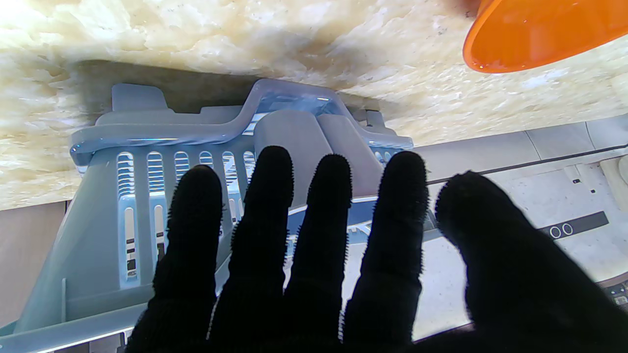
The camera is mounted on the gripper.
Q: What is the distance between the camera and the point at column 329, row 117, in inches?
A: 10.4in
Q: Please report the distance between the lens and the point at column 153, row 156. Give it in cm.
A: 22.1cm
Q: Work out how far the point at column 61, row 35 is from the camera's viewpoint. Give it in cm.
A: 18.0cm
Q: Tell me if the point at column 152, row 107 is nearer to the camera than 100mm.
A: No
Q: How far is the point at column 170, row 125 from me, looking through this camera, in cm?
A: 21.7cm
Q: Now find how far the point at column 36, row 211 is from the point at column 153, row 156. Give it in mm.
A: 553mm
